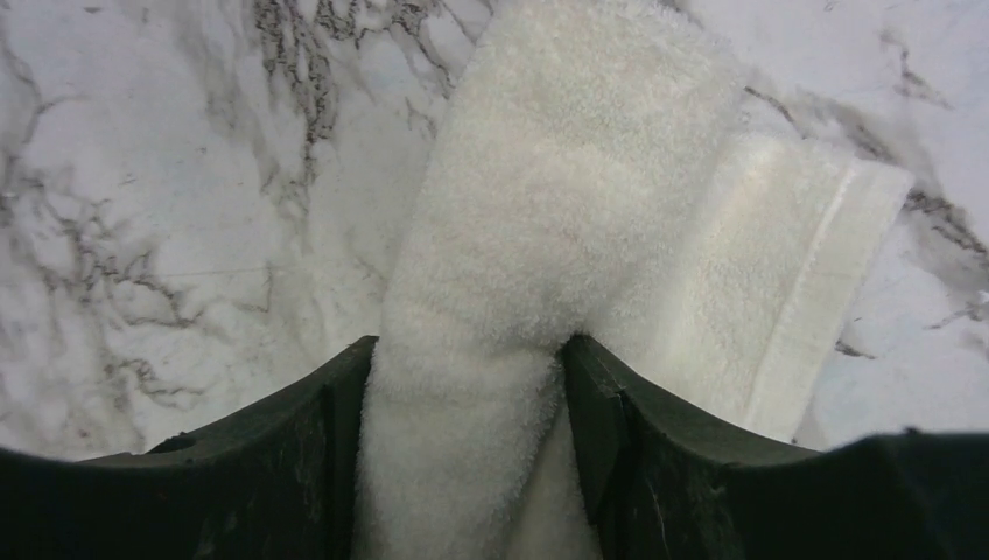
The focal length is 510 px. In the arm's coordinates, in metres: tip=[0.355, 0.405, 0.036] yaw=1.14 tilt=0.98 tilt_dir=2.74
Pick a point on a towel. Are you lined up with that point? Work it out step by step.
Towel: at (591, 113)
Going straight down, the gripper lands at: (475, 345)
Offset right in the picture ≈ 0.031 m
Offset up in the picture ≈ 0.055 m
Picture right, in the arm's axes = (cos(yaw), sin(yaw)) = (cos(1.14), sin(1.14)) = (0.418, 0.909)
Picture up, in the arm's axes = (-sin(yaw), cos(yaw)) = (-0.909, 0.418)
Move = offset right * picture right + offset up * picture up = 0.031 * (0.418, 0.909) + 0.055 * (-0.909, 0.418) = (-0.037, 0.051) m
Target = tip + move = (0.355, 0.405) + (-0.037, 0.051) = (0.318, 0.456) m
Distance to move = sqrt((-0.037)^2 + 0.051^2) = 0.063 m
Lined up (within 0.02 m)? 0.063 >= 0.02, so no
